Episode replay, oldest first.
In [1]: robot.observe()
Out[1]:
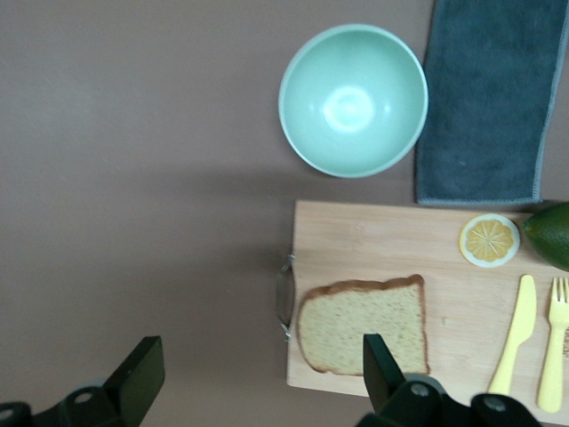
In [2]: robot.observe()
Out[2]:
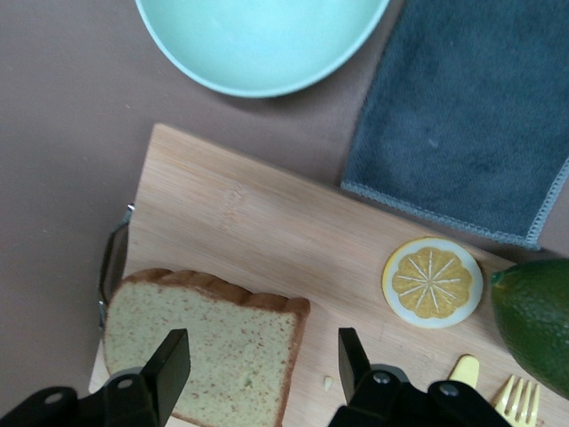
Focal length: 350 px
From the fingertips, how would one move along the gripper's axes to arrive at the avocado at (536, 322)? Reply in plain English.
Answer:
5.0 in right, 0.4 in up and 0.2 in back in the gripper frame.
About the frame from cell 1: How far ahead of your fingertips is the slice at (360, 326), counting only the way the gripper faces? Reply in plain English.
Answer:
8.3 in forward.
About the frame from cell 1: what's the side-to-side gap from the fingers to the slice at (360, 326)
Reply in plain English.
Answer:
I'd say 3.8 in right.
